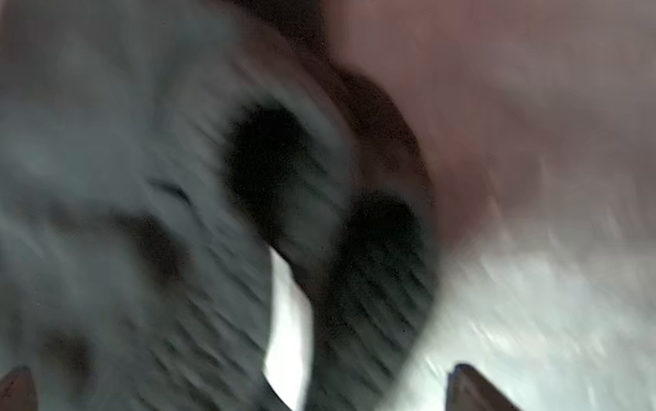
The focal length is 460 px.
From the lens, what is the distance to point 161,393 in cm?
15.1

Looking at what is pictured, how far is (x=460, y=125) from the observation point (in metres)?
0.187

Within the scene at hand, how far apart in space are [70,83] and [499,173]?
0.180m

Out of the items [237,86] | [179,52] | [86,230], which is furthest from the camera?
[86,230]

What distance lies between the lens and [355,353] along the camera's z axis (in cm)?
17.1

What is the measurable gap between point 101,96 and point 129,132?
2.3 cm

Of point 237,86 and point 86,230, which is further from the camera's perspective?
point 86,230

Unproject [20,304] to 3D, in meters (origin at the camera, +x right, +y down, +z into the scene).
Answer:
(-0.138, 0.042, 0.191)

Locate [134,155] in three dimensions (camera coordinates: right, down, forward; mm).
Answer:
(-79, -18, 174)

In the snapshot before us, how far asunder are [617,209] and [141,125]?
16.5 centimetres

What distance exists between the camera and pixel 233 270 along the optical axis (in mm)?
150

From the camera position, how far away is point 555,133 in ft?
0.574

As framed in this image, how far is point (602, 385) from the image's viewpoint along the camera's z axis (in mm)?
174

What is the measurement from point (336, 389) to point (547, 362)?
2.73 inches

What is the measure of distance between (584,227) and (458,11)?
3.27 inches

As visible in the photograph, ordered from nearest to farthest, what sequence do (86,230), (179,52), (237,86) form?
(237,86) < (179,52) < (86,230)

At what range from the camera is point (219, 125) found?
140 millimetres

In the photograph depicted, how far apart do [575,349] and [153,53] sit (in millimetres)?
174

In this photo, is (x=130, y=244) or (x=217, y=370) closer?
(x=217, y=370)

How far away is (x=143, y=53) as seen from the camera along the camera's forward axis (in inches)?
6.65

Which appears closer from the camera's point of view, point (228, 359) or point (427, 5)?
point (228, 359)

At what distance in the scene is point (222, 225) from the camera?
0.484 ft

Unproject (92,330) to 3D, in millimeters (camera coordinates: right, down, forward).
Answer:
(-92, 45, 172)
